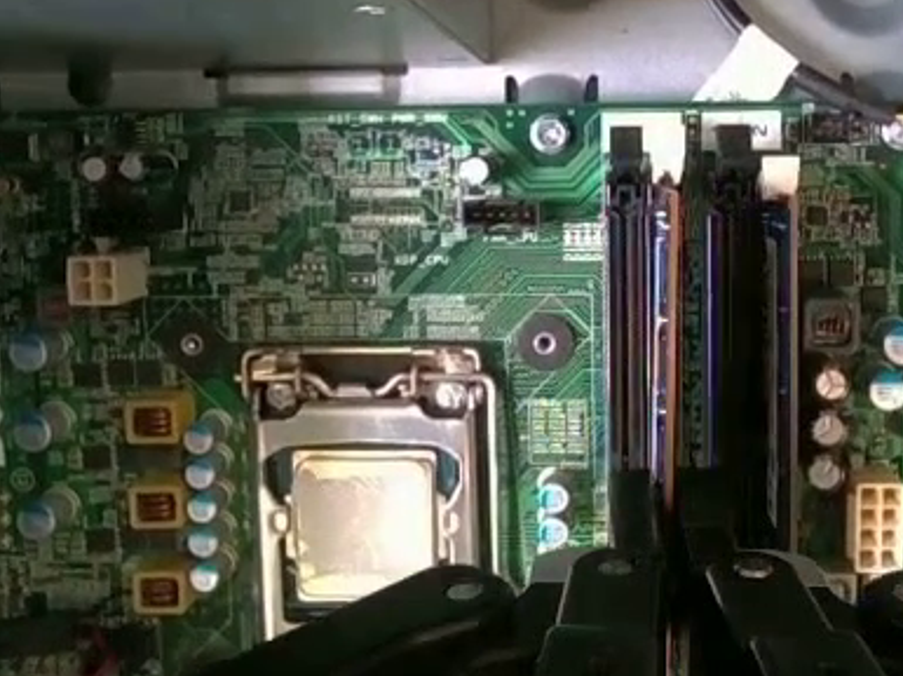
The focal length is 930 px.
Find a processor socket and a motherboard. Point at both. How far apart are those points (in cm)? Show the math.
Processor socket: at (374, 433), depth ≈ 19.3 cm
Motherboard: at (198, 374), depth ≈ 19.6 cm
Difference across the image ≈ 4.0 cm
Depth difference = 19.6 - 19.3 = 0.3 cm
Straight-line distance = √(difference across the image² + depth difference²) = √(4.0² + 0.3²) = 4.0 cm
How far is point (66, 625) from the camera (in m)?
0.201
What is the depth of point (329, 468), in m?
0.193
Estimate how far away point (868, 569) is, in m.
0.185
